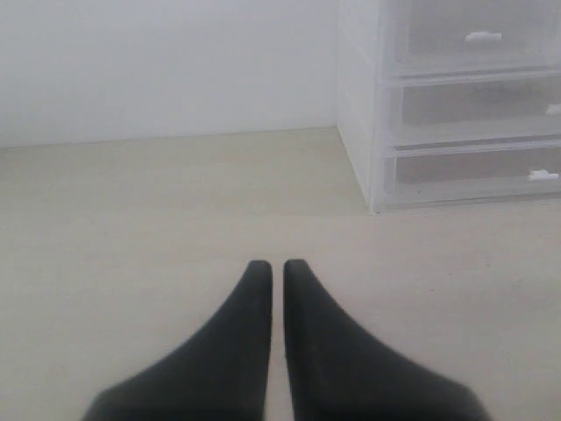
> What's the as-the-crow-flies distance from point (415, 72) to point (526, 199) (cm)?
19.9 cm.
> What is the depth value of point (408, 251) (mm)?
416 mm.
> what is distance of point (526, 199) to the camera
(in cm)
47.5 cm.
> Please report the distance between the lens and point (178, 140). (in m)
0.680 m.
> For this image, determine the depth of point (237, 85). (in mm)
646 mm.
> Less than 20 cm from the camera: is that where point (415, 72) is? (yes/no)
No.
